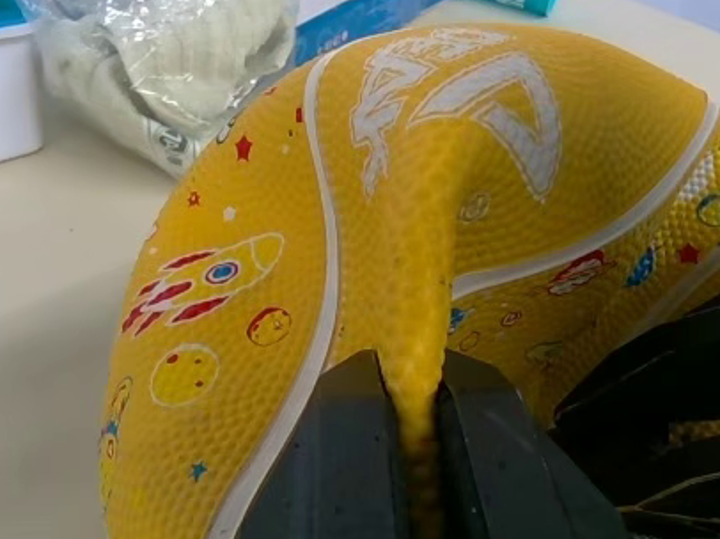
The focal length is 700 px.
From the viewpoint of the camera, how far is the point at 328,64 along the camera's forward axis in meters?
0.14

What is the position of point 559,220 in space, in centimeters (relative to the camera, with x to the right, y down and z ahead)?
(3.5, -0.9, 12.6)

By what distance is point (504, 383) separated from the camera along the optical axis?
79 millimetres

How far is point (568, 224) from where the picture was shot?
127 millimetres

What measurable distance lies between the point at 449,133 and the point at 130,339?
0.260 ft

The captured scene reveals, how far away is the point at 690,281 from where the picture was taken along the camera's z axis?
14.2 cm

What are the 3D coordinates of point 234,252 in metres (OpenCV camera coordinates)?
(-0.025, -0.003, 0.139)

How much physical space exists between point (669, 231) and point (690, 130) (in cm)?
1.9

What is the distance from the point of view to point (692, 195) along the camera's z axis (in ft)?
0.45

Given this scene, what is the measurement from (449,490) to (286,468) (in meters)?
0.02

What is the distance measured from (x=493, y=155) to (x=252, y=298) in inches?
1.95

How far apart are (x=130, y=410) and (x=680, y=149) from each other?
0.11m

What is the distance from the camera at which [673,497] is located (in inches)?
4.99

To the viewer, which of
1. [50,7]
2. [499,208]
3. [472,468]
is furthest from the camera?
[50,7]

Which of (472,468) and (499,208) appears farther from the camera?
(499,208)

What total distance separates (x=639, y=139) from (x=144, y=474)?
0.10 metres

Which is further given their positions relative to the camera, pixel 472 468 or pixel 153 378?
pixel 153 378

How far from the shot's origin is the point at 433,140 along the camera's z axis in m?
0.10

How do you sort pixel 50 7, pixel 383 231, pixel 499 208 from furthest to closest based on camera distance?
pixel 50 7, pixel 499 208, pixel 383 231

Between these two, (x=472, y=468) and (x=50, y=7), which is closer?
(x=472, y=468)

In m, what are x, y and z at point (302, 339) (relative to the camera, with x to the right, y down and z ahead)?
(-0.009, 0.011, 0.113)

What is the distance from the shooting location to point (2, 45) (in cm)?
29.1

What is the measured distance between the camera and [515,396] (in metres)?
0.08
